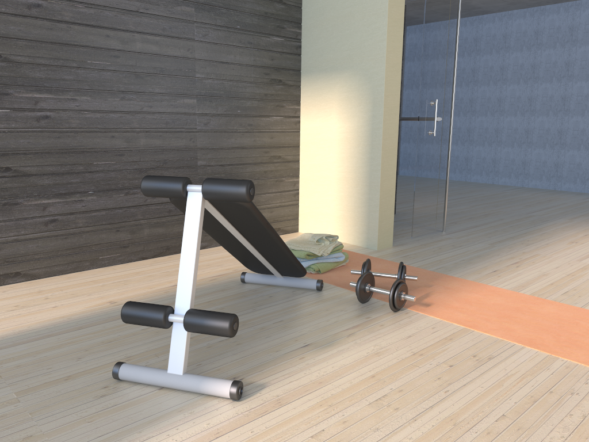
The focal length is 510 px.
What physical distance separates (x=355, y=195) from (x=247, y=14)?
161cm

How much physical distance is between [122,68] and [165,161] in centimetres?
66

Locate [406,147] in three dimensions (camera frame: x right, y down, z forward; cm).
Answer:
(107, -70, 485)

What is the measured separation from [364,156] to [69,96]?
6.87 feet

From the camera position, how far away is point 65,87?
305 cm

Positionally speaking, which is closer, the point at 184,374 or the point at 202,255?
the point at 184,374

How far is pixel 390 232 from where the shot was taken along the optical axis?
13.2ft

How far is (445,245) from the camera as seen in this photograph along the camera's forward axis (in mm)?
4134

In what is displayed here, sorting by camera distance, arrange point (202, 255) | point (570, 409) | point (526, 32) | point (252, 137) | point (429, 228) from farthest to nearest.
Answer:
point (526, 32) → point (429, 228) → point (252, 137) → point (202, 255) → point (570, 409)

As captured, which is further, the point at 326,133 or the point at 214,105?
the point at 326,133

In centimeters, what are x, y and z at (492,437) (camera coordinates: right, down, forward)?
(61, 67, 158)

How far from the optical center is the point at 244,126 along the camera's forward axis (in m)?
3.99

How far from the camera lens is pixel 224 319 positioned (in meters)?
1.75

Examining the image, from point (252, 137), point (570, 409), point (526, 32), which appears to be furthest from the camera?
point (526, 32)

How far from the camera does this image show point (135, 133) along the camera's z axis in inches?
133

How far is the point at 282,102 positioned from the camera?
4.22 meters

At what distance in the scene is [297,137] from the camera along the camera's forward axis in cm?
439

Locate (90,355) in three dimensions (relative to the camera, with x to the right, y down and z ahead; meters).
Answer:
(-0.84, 0.55, 2.10)

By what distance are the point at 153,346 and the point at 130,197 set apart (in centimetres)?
150

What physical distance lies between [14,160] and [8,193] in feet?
0.64

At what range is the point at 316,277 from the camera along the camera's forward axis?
10.5 ft

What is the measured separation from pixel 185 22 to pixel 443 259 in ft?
8.11

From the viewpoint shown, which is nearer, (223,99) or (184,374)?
(184,374)
